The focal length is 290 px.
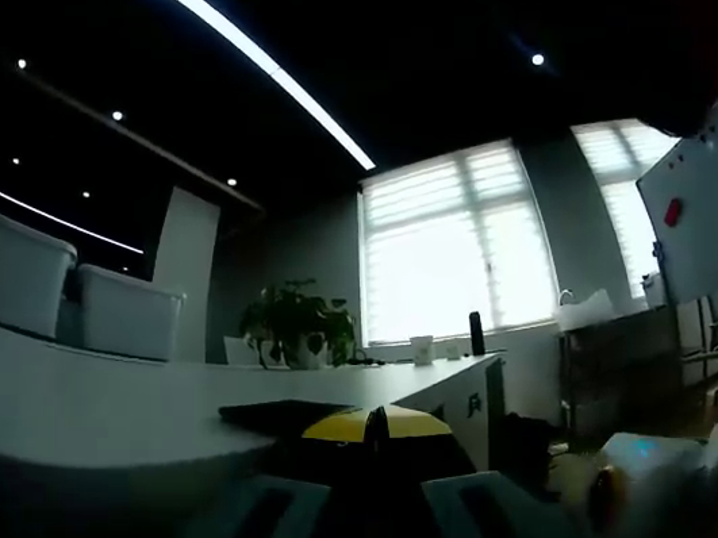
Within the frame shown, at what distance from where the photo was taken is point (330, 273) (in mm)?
3009

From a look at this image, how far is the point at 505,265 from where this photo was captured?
85.07 inches

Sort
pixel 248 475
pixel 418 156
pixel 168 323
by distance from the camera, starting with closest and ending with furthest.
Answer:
1. pixel 248 475
2. pixel 168 323
3. pixel 418 156

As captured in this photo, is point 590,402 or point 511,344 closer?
point 590,402

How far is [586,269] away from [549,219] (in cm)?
54.5

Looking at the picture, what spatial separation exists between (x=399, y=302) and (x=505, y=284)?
960 mm

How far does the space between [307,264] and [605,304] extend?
2881 millimetres

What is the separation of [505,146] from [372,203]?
155.7 cm

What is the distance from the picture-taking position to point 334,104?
242.4 centimetres

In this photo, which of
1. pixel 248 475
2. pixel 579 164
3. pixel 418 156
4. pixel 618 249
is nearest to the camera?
pixel 248 475

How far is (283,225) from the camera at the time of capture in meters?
3.649

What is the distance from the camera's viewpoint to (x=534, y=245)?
2.062 meters

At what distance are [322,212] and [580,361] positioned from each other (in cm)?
302.2

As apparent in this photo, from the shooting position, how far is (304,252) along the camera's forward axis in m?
3.294

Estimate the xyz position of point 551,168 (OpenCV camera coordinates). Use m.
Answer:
(1.784, -0.955, 2.096)

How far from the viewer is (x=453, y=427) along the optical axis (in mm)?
278

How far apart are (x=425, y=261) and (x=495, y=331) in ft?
2.961

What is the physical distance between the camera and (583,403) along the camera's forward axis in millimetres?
1274

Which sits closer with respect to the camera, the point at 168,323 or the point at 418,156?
the point at 168,323

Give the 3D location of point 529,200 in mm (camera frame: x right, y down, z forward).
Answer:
(1521, -620, 2171)

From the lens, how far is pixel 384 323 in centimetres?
258.4

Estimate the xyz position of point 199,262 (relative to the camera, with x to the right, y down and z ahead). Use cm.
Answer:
(-189.1, -7.2, 298.5)

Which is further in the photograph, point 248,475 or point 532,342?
point 532,342
